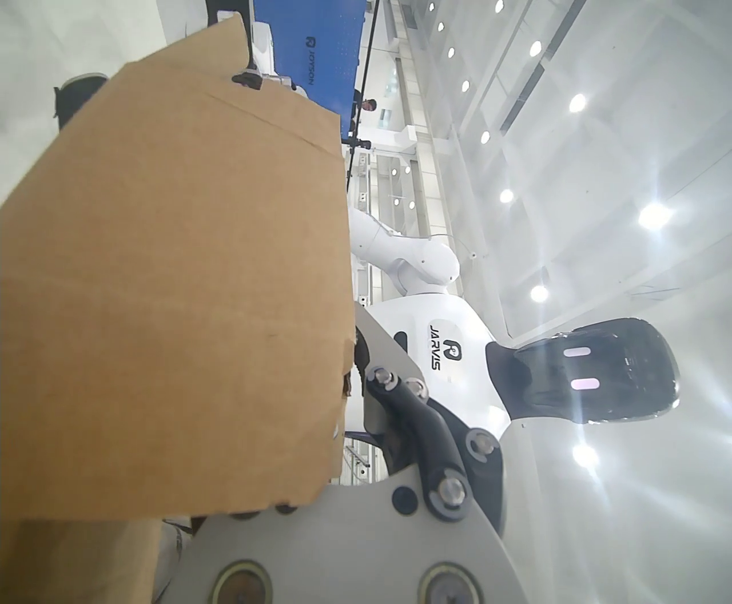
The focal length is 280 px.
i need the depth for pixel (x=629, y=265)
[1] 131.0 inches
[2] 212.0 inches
1
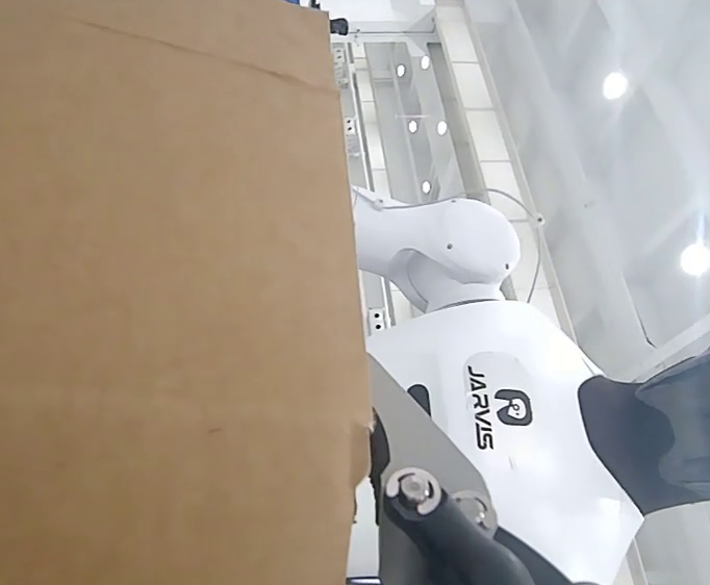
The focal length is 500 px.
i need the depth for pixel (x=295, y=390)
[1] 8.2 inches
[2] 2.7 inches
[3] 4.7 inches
2
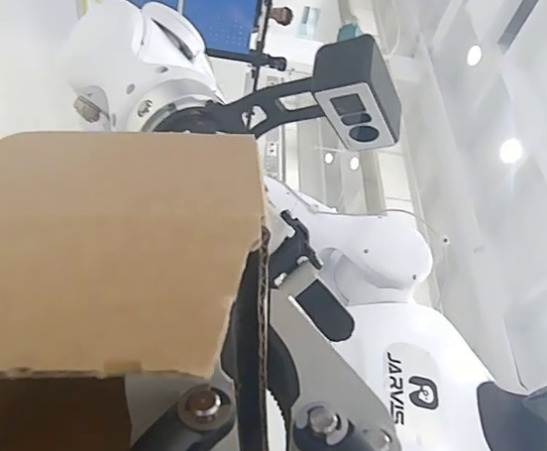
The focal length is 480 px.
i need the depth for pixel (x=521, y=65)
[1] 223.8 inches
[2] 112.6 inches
1
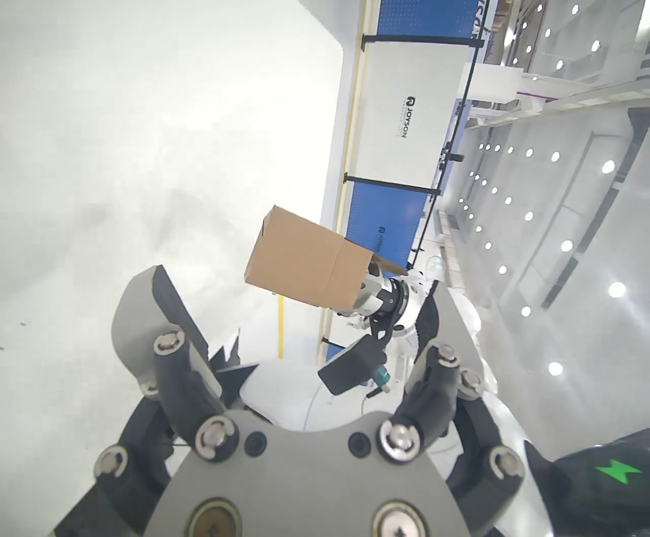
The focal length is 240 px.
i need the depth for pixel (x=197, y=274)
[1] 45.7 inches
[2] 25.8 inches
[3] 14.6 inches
3
